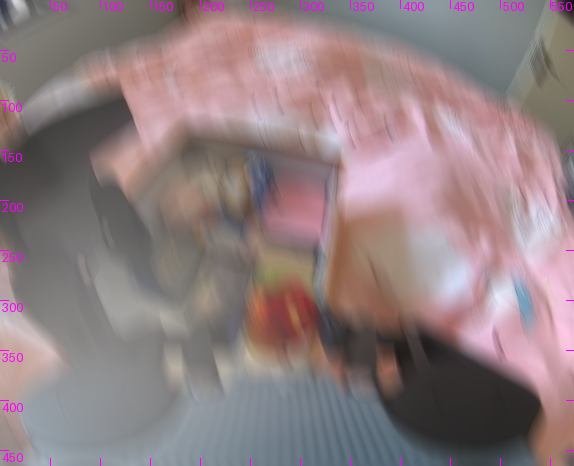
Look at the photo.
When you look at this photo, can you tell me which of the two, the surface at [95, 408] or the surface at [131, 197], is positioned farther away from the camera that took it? the surface at [131, 197]
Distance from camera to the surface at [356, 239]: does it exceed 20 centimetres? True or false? true
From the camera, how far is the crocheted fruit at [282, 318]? 12.8 centimetres
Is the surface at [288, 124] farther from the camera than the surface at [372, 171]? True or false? true
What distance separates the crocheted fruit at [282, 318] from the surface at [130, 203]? 15.6 centimetres
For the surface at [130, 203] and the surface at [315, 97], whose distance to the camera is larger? the surface at [315, 97]
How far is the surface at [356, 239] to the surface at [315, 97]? 40.4 centimetres
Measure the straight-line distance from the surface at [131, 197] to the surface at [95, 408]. 26.0 centimetres
